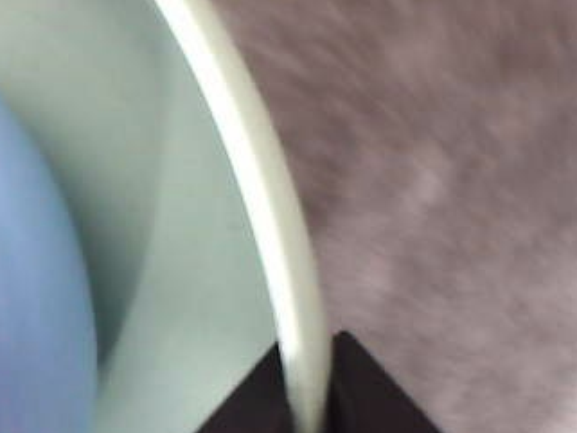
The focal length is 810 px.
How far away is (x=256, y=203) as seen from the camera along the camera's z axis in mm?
111

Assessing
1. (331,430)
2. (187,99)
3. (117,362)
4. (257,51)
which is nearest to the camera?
(331,430)

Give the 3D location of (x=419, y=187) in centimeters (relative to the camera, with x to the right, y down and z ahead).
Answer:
(2.8, -0.6, 17.0)

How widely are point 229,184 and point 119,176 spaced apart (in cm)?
2.8

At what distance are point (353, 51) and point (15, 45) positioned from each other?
0.070m

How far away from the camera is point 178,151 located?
5.79 inches

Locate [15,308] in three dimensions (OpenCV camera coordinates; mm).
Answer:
(-42, 14, 126)

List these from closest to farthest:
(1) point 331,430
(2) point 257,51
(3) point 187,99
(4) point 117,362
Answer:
1. (1) point 331,430
2. (3) point 187,99
3. (4) point 117,362
4. (2) point 257,51

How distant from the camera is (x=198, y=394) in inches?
5.88

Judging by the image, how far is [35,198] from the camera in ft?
0.462

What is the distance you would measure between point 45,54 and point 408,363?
0.099 m

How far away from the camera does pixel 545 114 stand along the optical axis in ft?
0.506

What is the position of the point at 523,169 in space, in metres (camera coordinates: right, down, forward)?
(0.046, -0.009, 0.156)

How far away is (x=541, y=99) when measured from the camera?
0.506ft

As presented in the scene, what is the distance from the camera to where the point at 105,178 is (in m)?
0.160

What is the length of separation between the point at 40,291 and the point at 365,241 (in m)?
0.073

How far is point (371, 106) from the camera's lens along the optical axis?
0.571 ft

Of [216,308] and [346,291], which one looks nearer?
[216,308]

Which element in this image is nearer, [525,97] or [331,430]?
[331,430]

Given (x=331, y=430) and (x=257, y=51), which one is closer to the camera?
(x=331, y=430)

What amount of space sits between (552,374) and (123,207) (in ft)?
0.296

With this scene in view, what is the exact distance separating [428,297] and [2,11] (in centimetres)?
10.5

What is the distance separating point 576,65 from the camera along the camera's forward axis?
0.150 m
